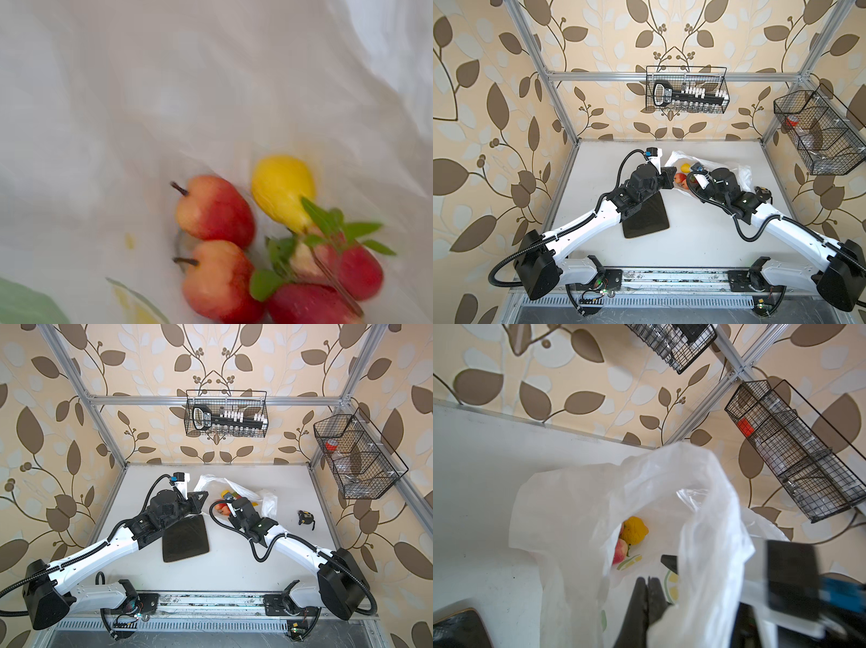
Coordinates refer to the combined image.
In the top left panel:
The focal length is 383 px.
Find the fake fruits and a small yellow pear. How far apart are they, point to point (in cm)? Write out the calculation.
Fake fruits: pixel (312, 321), depth ≈ 26.8 cm
Small yellow pear: pixel (283, 187), depth ≈ 32.9 cm
Offset across the image ≈ 8.5 cm
Depth offset = 32.9 - 26.8 = 6.1 cm
Straight-line distance = √(offset across the image² + depth offset²) = √(8.5² + 6.1²) = 10.5 cm
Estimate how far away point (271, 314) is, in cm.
28.9
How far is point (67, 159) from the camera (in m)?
0.337
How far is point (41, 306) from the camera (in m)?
0.278
